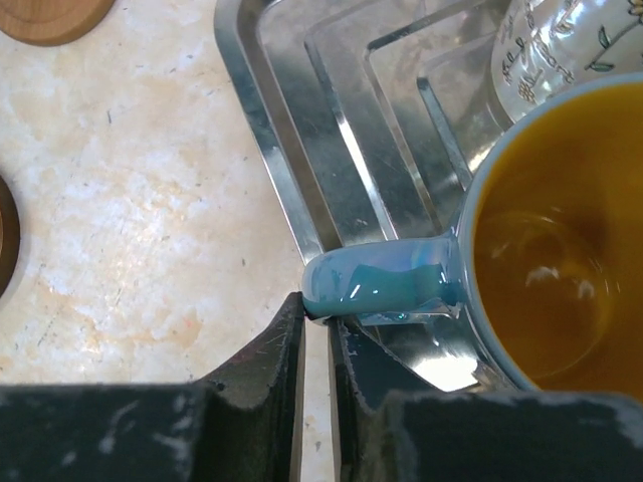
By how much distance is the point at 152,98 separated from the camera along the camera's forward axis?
0.239 metres

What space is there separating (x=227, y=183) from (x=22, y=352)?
5.85 inches

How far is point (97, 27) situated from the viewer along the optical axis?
248 mm

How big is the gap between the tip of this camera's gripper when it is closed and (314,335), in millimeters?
72

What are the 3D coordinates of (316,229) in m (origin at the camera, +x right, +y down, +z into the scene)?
(-0.002, -0.006, 0.216)

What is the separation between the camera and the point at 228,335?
0.733 feet

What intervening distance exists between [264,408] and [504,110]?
0.634 ft

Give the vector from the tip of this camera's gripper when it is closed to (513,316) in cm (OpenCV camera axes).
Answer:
(8.3, 1.1, 3.5)

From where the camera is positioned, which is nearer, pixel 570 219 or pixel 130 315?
pixel 570 219

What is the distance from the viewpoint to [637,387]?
0.428 feet

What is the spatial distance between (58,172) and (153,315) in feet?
0.324

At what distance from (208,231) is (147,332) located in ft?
0.206

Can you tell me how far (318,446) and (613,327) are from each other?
14.1cm

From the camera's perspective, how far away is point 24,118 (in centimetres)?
25.1

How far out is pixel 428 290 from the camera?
110 millimetres

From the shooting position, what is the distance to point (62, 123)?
0.247 meters

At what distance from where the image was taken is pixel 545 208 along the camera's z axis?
17.6cm

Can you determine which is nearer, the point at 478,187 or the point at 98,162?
the point at 478,187

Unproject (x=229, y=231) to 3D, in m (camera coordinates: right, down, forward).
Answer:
(-0.048, -0.005, 0.227)

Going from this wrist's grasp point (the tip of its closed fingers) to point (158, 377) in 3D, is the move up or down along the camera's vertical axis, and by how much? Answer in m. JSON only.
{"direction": "down", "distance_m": 0.050}

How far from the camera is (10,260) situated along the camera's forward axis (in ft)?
0.791

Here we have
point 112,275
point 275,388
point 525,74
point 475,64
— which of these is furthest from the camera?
point 112,275

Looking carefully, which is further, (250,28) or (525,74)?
(250,28)

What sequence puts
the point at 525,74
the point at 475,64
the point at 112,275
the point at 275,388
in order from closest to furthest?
the point at 275,388 < the point at 525,74 < the point at 475,64 < the point at 112,275

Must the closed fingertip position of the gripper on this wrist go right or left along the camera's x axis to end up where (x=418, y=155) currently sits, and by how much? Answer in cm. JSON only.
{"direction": "right", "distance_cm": 4.9}

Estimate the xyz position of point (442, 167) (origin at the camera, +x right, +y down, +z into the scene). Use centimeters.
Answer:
(5.9, -3.6, 21.1)

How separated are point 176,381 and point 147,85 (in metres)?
0.160
